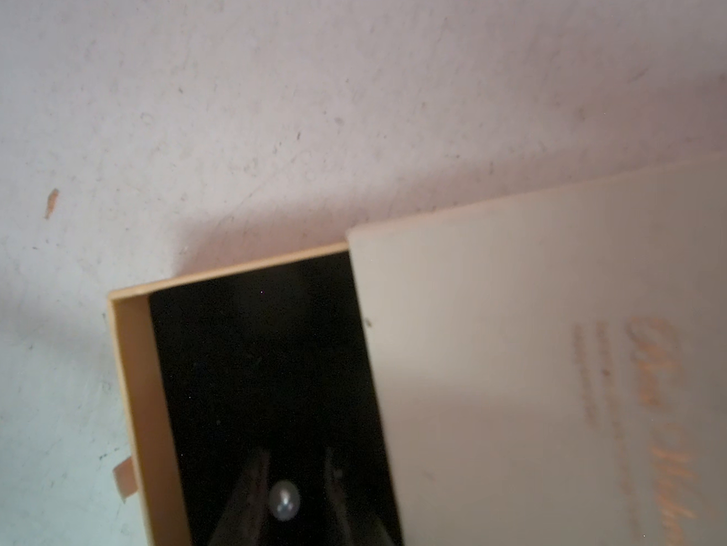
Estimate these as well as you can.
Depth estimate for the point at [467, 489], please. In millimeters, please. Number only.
83
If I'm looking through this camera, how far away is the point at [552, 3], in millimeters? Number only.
111
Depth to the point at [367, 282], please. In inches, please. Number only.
3.2
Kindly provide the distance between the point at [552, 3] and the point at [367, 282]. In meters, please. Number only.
0.093
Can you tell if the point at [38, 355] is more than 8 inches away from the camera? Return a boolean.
False
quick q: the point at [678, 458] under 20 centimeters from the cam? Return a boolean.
True
